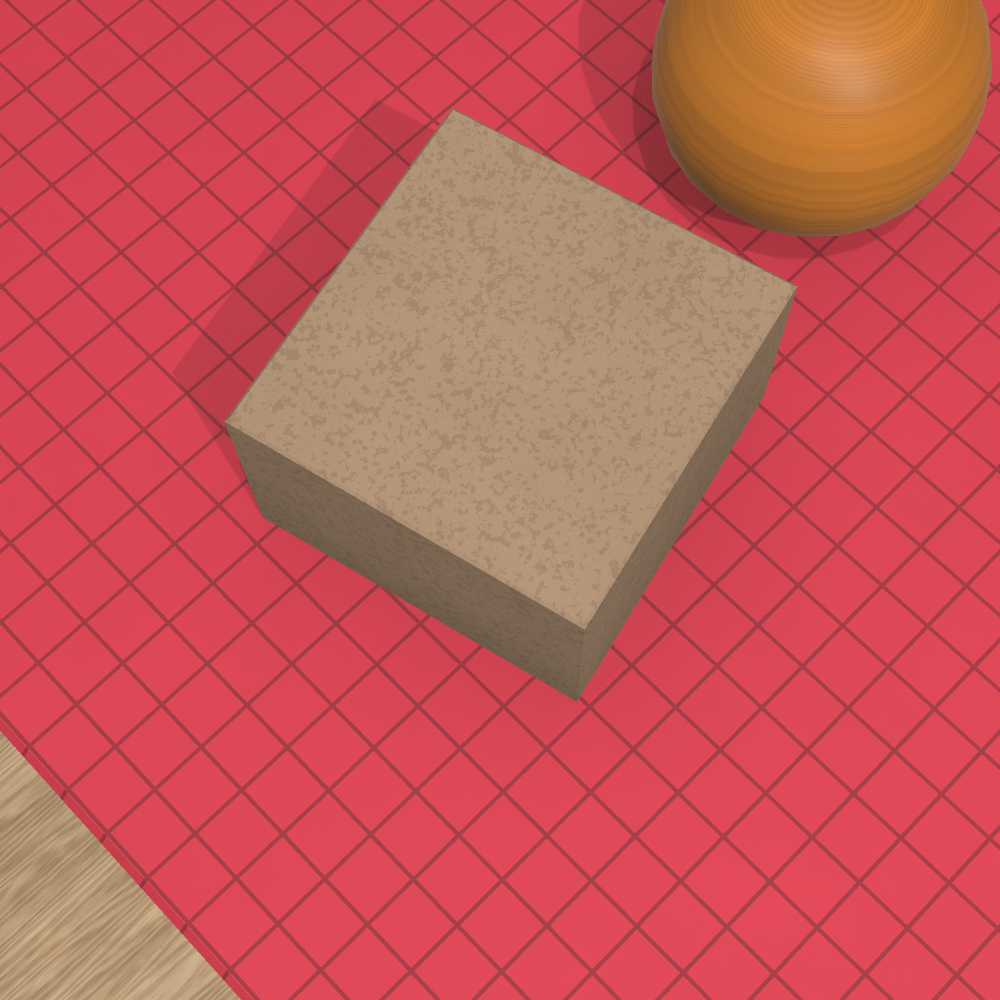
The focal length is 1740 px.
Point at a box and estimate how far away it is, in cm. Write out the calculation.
Position in the image: (511, 398)
Edge pixels: (387, 590), (619, 195)
Span in pixels = √((619 - 387)² + (590 - 195)²) = 458 px
Real span ≈ 10.7 cm
Depth = focal length × real span / span in pixels = 1740 × 10.7 / 458 = 40.7 cm
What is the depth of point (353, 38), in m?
0.48
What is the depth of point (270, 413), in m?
0.37
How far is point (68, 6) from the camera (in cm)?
48.5
